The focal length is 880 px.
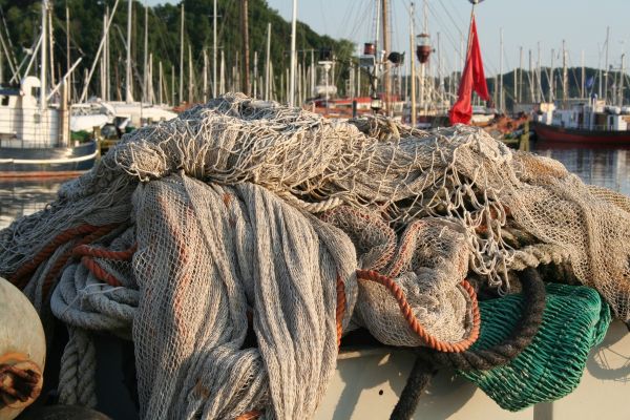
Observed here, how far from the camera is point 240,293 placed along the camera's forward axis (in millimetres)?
3148

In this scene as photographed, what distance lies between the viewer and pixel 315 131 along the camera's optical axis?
3.72m

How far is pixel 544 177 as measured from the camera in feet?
14.3

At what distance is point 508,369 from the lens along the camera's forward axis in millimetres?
3332

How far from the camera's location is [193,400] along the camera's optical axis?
281 centimetres

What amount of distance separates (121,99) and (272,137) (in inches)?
2302

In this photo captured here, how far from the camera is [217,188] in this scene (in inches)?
138

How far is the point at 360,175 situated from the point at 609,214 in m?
1.22

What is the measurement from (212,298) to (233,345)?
0.21 meters

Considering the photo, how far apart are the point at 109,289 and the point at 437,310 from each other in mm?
1192

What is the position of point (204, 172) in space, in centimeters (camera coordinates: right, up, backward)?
(-45, 15, -359)

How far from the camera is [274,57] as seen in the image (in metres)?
74.2

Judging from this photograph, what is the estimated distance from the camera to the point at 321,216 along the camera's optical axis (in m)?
3.66

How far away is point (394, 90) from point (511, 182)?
1383 inches

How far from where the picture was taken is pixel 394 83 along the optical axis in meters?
41.2

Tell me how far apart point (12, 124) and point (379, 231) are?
28291 mm

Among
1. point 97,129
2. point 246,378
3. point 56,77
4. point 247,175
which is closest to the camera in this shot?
point 246,378

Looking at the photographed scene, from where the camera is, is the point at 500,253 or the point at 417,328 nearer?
the point at 417,328

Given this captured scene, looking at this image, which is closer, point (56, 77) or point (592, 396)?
point (592, 396)

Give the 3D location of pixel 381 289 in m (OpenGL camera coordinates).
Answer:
(0.25, -0.29, -3.24)

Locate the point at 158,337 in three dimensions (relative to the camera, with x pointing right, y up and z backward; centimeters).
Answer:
(-52, -42, -292)

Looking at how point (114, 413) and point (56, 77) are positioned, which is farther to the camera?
point (56, 77)

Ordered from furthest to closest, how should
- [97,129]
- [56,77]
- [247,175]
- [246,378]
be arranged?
[56,77], [97,129], [247,175], [246,378]
